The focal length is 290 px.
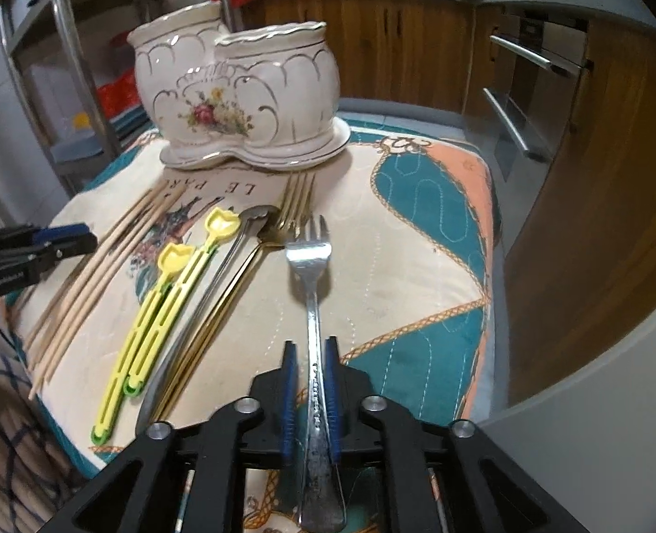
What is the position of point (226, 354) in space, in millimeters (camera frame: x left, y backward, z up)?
(50, -133, -44)

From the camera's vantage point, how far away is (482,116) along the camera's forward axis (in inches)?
36.77

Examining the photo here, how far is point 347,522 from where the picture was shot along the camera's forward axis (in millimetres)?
82

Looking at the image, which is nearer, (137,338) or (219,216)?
(137,338)

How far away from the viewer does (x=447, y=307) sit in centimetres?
14.4

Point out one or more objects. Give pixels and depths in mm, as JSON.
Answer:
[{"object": "white ceramic double holder", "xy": [242, 94], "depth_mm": 161}, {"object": "cover", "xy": [405, 249], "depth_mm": 170}, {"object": "silver fork", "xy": [309, 267], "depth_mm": 156}, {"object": "silver spoon", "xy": [196, 312], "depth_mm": 148}]

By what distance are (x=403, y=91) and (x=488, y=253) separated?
4.932 ft

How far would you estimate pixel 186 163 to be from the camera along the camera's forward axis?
8.60 inches

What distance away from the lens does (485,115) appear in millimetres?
908

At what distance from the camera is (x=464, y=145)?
0.255 m

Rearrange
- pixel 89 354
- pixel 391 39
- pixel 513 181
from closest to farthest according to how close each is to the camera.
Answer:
pixel 89 354 < pixel 513 181 < pixel 391 39

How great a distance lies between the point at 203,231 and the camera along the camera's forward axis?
19.2 centimetres

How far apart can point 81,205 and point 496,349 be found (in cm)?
83.6

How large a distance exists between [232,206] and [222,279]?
7.1cm

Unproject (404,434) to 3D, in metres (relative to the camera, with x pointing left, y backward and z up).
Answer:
(-0.021, -0.065, -0.044)

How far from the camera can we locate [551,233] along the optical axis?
0.427 meters

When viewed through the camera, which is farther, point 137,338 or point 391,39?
point 391,39

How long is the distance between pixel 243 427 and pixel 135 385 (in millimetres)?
90
